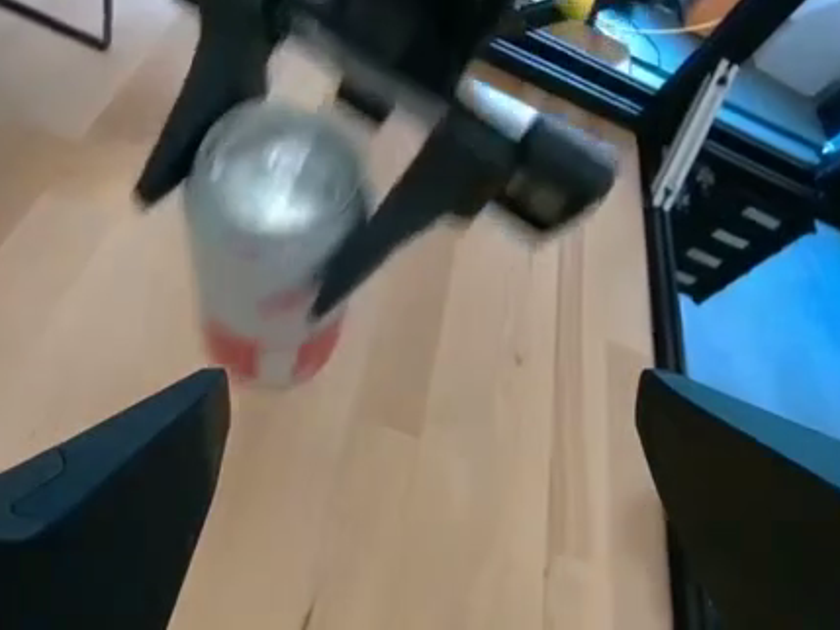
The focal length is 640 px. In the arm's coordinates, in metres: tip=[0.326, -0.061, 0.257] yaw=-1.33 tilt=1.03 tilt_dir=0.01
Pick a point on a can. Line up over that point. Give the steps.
Can: at (275, 202)
Where the gripper would land: (196, 625)
Error right in the picture ≈ -0.019 m, after correcting for the viewing angle (in raw pixels, the point is right of the landing spot)
Error up in the picture ≈ 0.102 m
Picture right, in the arm's axes = (cos(yaw), sin(yaw)) = (cos(-1.33), sin(-1.33)) = (0.238, -0.971)
Picture up, in the arm's axes = (-sin(yaw), cos(yaw)) = (0.971, 0.238)
Move = error right · picture right + error up · picture up = -0.019 · (0.238, -0.971) + 0.102 · (0.971, 0.238) = (0.095, 0.043) m
Target = tip + move = (0.326, -0.061) + (0.095, 0.043) = (0.421, -0.018) m
Distance to move = √(0.095² + 0.043²) = 0.104 m
Lined up before moving (within 0.02 m)? 0.104 ≥ 0.02, so no
